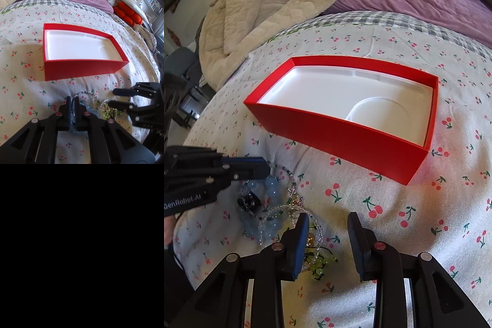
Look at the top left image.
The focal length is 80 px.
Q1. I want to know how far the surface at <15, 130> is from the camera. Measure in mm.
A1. Estimated at 68 millimetres.

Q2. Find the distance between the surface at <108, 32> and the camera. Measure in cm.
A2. Maybe 26.1 centimetres.

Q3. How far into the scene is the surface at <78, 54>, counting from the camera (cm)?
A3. Estimated at 12.6 centimetres.

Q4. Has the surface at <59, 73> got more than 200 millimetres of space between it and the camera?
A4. no

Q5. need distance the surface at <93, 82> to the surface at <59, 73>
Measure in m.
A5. Estimated: 0.076 metres.

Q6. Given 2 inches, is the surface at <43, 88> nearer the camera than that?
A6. no

